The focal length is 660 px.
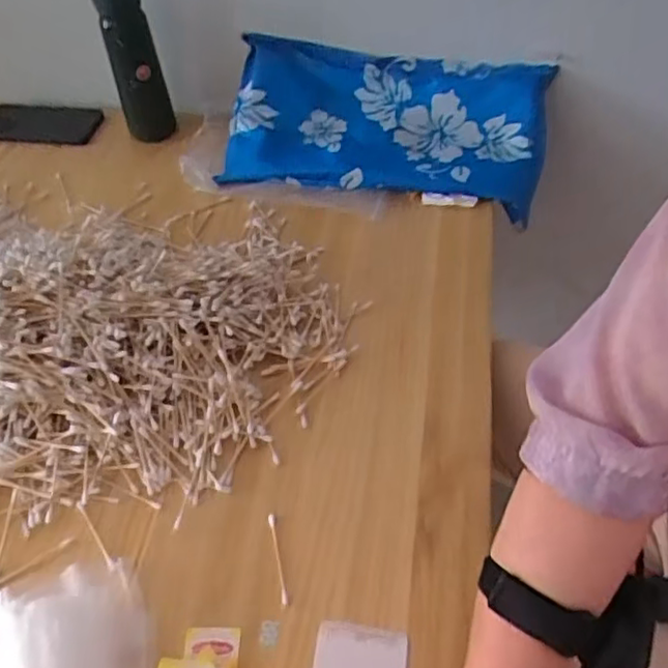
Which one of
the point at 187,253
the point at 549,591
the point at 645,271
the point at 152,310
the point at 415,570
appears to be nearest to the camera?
the point at 645,271

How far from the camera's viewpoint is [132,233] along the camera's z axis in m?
0.671

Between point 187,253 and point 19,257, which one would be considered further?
point 187,253

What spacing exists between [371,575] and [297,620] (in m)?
0.063

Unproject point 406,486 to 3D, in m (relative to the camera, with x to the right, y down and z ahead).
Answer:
(0.058, 0.122, 0.527)

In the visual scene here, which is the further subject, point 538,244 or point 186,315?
point 538,244

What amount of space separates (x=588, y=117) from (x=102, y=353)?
517mm

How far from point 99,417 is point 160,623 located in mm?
167

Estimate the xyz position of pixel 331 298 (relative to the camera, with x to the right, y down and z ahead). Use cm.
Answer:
(-0.2, -3.2, 60.6)

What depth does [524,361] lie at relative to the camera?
61.8cm

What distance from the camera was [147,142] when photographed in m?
0.729

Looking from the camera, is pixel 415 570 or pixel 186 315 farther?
pixel 186 315

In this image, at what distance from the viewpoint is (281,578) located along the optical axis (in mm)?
479

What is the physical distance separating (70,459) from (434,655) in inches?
12.34

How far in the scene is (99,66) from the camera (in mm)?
758

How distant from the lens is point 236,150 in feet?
2.253

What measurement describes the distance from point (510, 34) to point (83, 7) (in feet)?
1.538

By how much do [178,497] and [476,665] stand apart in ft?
0.842

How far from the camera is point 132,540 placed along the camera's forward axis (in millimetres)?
505

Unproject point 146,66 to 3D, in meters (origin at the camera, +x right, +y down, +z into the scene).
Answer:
(-0.187, -0.267, 0.655)

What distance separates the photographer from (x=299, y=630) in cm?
46.0

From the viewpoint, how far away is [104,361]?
0.537 metres

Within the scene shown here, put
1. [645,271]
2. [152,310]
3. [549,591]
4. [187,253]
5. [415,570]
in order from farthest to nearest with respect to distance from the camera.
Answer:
[187,253], [152,310], [415,570], [549,591], [645,271]
